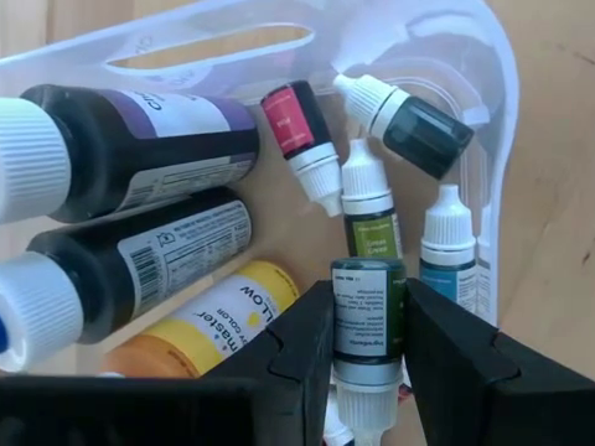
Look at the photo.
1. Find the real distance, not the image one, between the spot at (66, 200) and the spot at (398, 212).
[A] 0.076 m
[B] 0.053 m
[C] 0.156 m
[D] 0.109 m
[D]
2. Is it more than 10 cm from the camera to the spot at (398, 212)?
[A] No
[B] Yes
[B]
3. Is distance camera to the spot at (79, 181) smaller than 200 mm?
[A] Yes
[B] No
[A]
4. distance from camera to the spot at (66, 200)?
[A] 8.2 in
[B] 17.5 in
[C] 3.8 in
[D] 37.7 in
[C]
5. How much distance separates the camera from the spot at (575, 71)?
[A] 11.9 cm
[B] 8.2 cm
[A]
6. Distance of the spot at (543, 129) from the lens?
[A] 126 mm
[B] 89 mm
[A]
